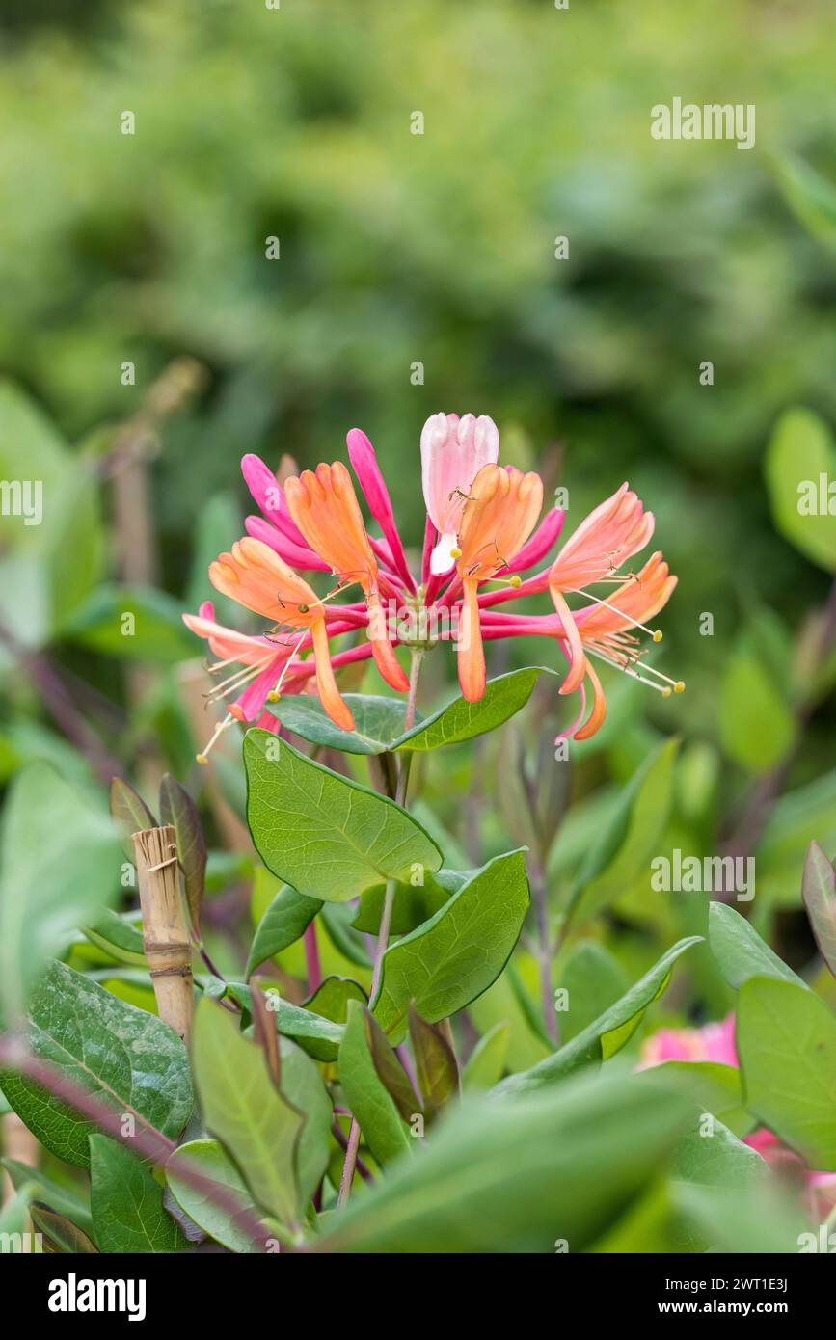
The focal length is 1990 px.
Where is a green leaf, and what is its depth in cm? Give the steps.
Location: (520, 1172)
Edge pixels: (316, 1246), (691, 1109)
Apparent size = √((691 - 316)² + (1246 - 1109)²) = 399 px
True size ≈ 5.1 cm
Distance = focal length × true size / apparent size = 1990 × 5.1 / 399 = 25.4 cm
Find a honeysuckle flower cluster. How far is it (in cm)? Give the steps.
Location: (444, 583)
Edge pixels: (184, 615), (666, 563)
Apparent size = √((666 - 184)² + (615 - 563)²) = 485 px
True size ≈ 8.3 cm
Distance = focal length × true size / apparent size = 1990 × 8.3 / 485 = 34.1 cm
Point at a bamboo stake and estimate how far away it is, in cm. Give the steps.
Location: (164, 927)
Edge pixels: (150, 828), (185, 1040)
Apparent size = √((185 - 150)² + (1040 - 828)²) = 215 px
True size ≈ 3.6 cm
Distance = focal length × true size / apparent size = 1990 × 3.6 / 215 = 33.3 cm
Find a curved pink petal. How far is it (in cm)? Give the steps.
Location: (378, 497)
Edge pixels: (353, 428), (412, 590)
Apparent size = √((412 - 353)² + (590 - 428)²) = 172 px
True size ≈ 3.0 cm
Distance = focal length × true size / apparent size = 1990 × 3.0 / 172 = 34.7 cm
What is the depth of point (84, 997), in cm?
33.1
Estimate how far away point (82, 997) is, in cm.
33.1
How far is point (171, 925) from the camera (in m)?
0.34
